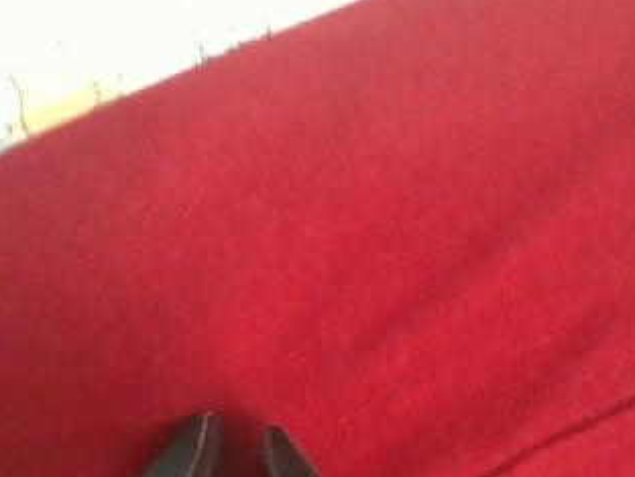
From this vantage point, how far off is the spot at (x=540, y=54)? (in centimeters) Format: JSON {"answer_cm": 15.9}
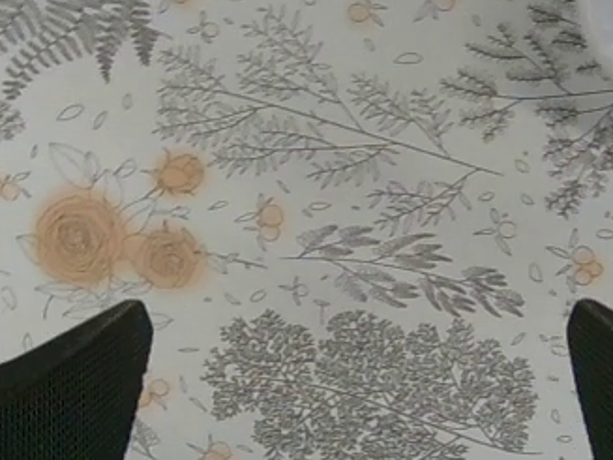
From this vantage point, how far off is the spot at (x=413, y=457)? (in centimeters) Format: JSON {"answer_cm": 34.8}
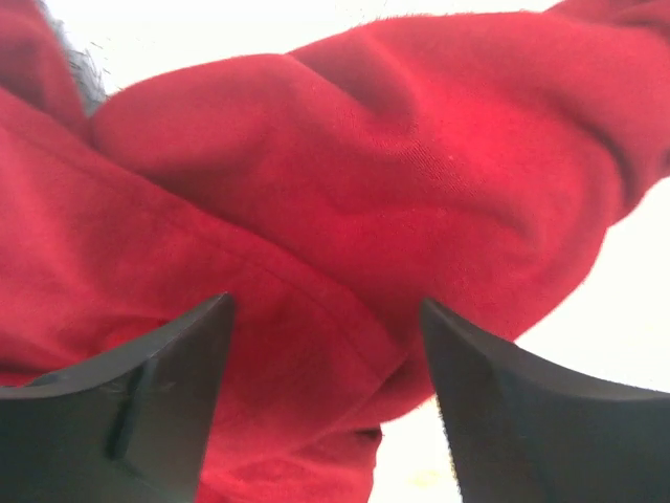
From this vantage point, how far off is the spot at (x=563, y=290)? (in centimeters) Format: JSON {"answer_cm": 15.7}
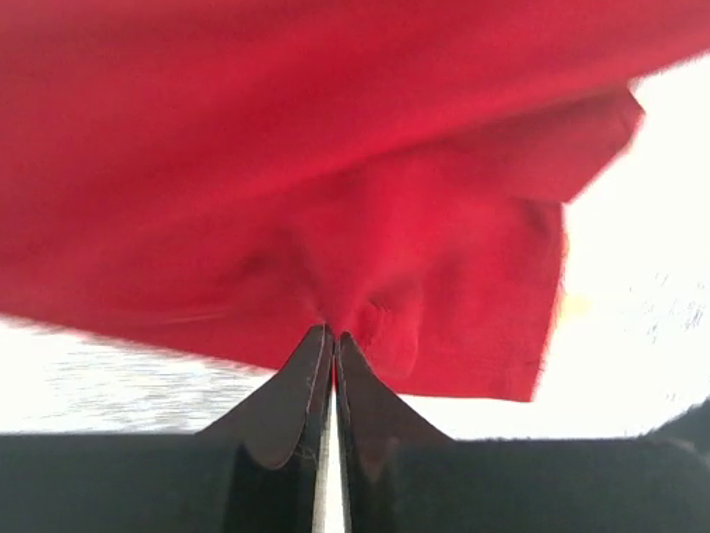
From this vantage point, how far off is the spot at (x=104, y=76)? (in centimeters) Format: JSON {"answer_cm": 22.1}
